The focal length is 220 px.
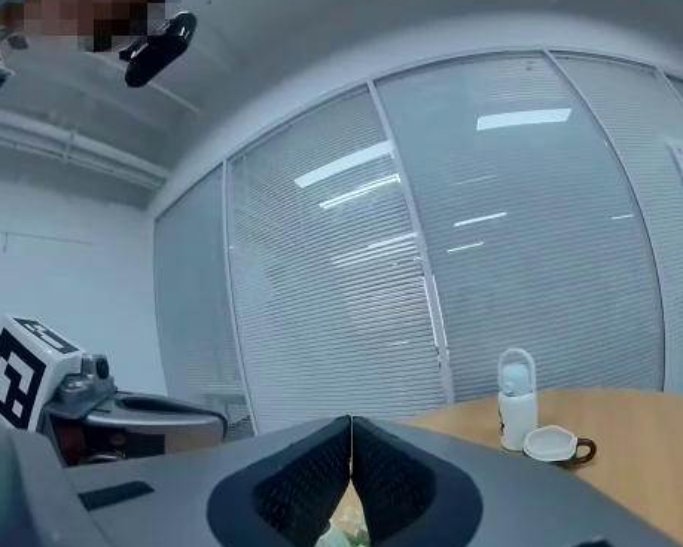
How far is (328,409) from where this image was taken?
3.099 ft

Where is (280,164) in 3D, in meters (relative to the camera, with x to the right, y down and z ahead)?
(-0.355, -0.644, 1.272)

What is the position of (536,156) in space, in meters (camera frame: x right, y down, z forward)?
(0.816, -0.540, 0.743)

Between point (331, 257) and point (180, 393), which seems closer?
point (331, 257)

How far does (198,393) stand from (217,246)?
106.2 centimetres

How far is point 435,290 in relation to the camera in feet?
2.789

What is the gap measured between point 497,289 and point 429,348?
1.181ft

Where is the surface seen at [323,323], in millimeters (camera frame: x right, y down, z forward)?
(-84, 228, 1016)

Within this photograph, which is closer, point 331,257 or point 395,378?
point 395,378

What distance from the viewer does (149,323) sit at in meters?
1.633

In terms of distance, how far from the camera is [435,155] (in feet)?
3.044

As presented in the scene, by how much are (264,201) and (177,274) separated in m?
0.974

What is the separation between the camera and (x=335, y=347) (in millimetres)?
978

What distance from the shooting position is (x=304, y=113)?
4.163ft

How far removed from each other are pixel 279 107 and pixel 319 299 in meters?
1.334

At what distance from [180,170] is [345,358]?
218.0 centimetres

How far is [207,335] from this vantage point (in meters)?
1.345

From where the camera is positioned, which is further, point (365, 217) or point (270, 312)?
point (270, 312)

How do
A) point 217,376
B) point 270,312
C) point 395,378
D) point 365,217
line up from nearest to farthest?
1. point 395,378
2. point 365,217
3. point 270,312
4. point 217,376

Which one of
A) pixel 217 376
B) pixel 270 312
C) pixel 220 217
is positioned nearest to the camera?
pixel 270 312

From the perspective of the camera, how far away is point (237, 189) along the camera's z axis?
1.393 meters

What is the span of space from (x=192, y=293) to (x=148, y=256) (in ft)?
2.908

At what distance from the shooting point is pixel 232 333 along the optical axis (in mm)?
1239
